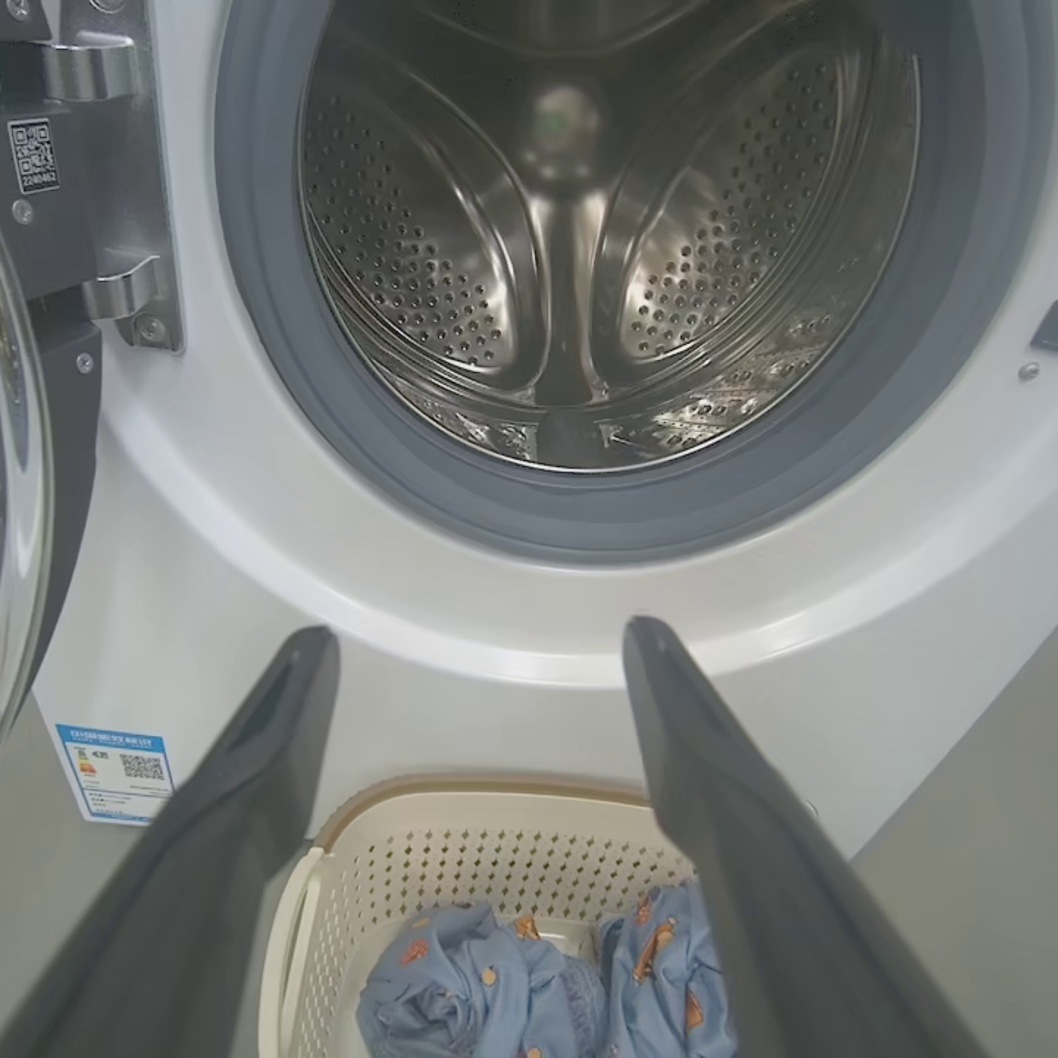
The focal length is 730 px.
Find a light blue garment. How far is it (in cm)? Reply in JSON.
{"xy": [478, 994], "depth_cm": 37.4}
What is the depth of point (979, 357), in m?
0.321
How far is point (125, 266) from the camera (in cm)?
26.9
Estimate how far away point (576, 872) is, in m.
0.499
